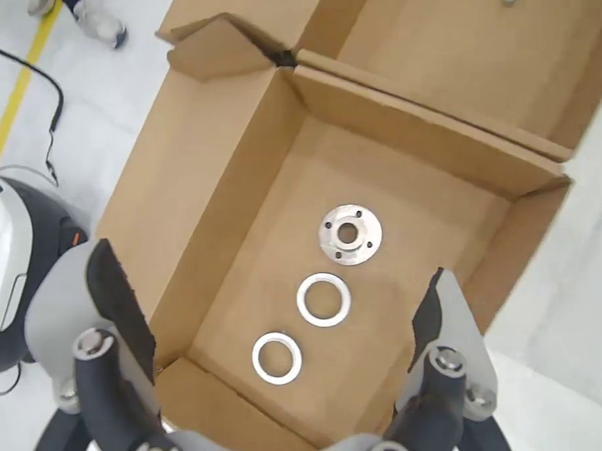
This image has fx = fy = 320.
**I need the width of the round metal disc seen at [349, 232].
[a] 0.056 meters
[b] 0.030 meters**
[a]

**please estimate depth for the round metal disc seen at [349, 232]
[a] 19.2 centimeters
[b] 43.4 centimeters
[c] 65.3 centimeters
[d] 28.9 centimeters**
[d]

